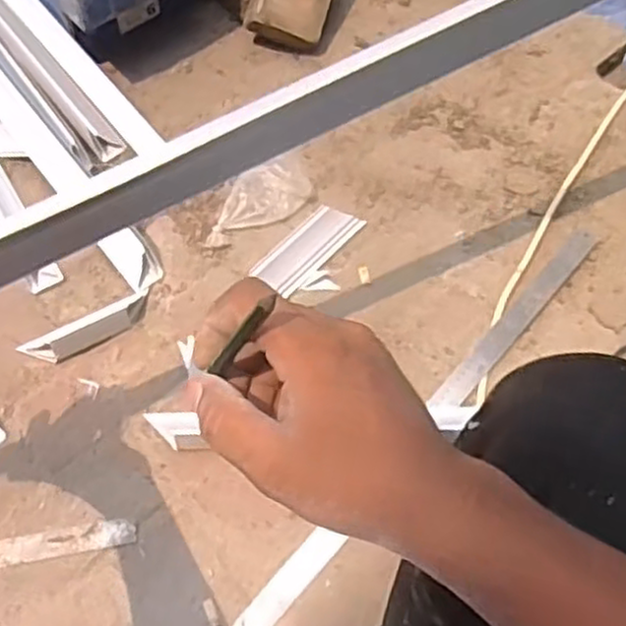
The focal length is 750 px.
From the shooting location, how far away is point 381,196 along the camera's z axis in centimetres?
102.0

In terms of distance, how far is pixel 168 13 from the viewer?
1152 mm

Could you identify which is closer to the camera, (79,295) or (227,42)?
(79,295)

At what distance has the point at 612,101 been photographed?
111.2 centimetres

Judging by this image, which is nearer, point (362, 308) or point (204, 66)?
point (362, 308)

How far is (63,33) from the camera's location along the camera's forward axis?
1.05m

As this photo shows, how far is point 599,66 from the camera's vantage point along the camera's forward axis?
46.31 inches

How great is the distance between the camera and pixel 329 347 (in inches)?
13.18

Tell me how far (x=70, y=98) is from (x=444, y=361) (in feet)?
2.06

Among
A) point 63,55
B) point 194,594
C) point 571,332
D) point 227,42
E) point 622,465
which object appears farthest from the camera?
point 227,42

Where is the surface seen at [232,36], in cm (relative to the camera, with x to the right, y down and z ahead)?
(-12.8, -44.1, 116.7)

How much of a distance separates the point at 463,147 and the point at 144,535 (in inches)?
26.21

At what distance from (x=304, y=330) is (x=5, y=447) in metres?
0.61

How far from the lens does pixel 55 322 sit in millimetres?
897

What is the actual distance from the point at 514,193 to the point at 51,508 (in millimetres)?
696

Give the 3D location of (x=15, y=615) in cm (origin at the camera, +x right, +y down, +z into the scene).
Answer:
(-29.3, 29.7, 73.8)

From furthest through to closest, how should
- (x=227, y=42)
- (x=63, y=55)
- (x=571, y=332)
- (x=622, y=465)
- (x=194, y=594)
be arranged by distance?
1. (x=227, y=42)
2. (x=63, y=55)
3. (x=571, y=332)
4. (x=194, y=594)
5. (x=622, y=465)

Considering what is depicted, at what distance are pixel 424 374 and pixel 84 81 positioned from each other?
61.6 cm

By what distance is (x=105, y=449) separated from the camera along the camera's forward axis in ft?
2.71

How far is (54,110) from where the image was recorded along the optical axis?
103.0cm

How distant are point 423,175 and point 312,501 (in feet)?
2.54

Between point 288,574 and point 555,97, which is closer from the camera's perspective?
point 288,574

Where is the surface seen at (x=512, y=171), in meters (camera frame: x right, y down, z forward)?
(0.269, -0.193, 1.043)
